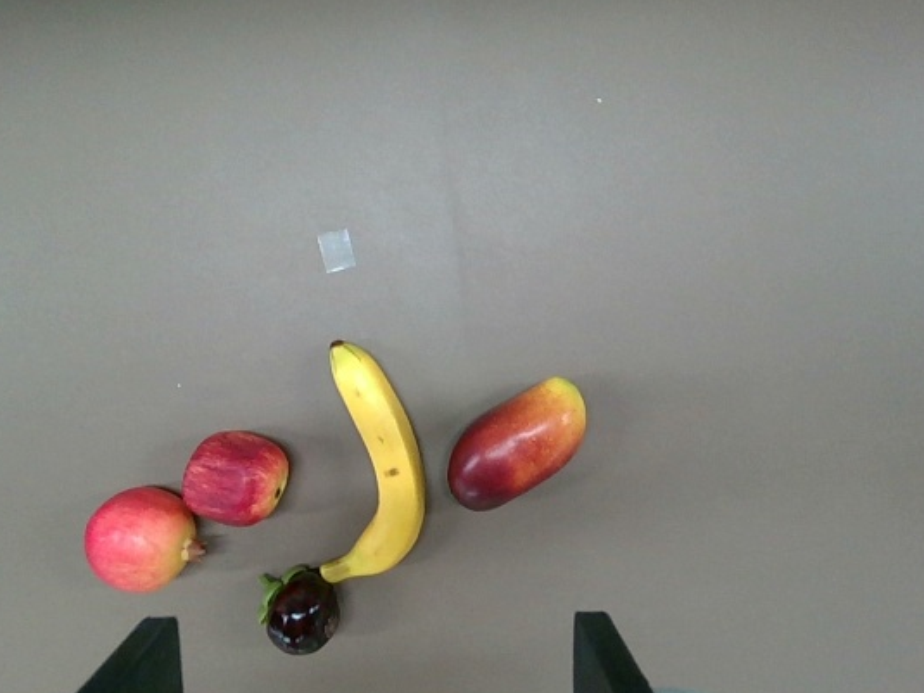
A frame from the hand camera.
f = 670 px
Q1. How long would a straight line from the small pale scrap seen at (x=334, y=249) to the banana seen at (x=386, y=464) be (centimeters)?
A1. approx. 17.0 cm

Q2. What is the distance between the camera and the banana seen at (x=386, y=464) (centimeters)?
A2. approx. 50.5 cm

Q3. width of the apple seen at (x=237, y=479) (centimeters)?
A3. approx. 7.1 cm

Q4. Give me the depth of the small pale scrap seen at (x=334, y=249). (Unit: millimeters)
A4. approx. 522 mm

